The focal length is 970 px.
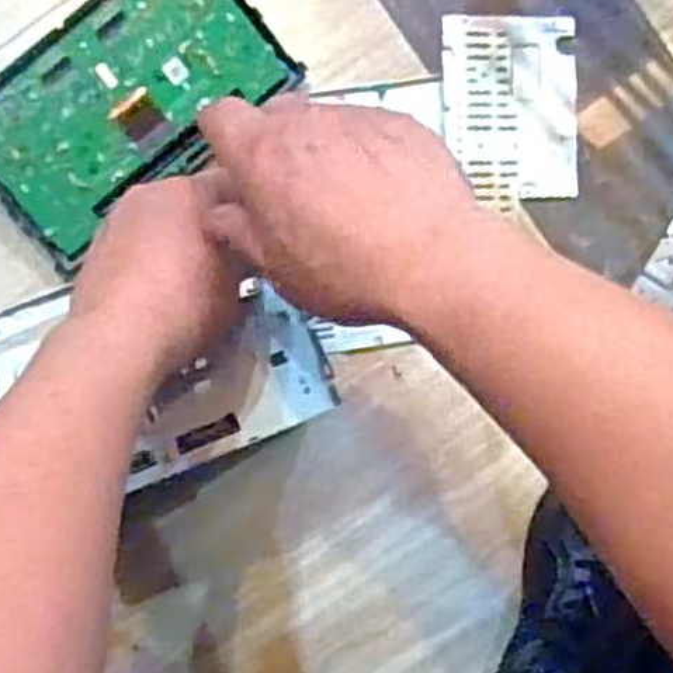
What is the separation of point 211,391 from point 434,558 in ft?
0.81

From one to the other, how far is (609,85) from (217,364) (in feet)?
1.22

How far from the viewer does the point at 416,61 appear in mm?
708

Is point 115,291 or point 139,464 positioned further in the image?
point 139,464

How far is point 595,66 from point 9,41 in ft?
1.34

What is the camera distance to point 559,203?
0.71 meters

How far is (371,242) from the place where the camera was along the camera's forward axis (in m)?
0.36

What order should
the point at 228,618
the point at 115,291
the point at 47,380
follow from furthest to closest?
the point at 228,618, the point at 115,291, the point at 47,380

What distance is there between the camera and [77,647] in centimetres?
31.0

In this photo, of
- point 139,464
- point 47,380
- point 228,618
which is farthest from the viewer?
point 228,618

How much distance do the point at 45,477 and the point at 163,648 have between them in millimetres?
364

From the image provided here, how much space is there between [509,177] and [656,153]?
10.8 cm

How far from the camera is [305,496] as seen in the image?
0.67m

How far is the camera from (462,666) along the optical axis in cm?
67.1

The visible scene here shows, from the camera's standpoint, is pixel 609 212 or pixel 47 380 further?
pixel 609 212

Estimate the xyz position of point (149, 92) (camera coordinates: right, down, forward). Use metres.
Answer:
(-0.125, -0.160, 0.674)

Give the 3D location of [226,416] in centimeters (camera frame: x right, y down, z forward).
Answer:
(-6.0, 4.5, 52.7)

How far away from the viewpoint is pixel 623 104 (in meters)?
0.71

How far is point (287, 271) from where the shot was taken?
15.33 inches

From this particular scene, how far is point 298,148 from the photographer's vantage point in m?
0.38

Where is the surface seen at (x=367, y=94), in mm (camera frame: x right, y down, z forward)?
(22, -167, 709)

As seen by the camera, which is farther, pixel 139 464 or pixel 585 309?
pixel 139 464

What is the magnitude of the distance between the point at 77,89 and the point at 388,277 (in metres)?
0.39
